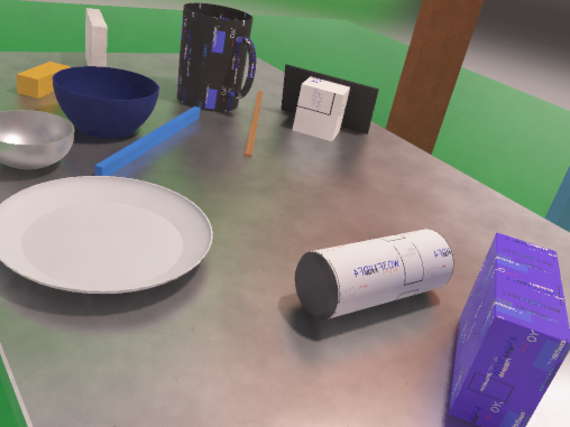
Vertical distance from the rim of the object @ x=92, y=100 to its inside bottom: 5.1 centimetres
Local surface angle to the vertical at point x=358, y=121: 18°
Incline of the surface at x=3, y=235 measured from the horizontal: 30°
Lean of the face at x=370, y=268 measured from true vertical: 51°
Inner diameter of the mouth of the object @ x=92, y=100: 11.5 centimetres
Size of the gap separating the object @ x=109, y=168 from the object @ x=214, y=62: 3.1 centimetres
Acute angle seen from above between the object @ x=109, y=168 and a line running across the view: 73°
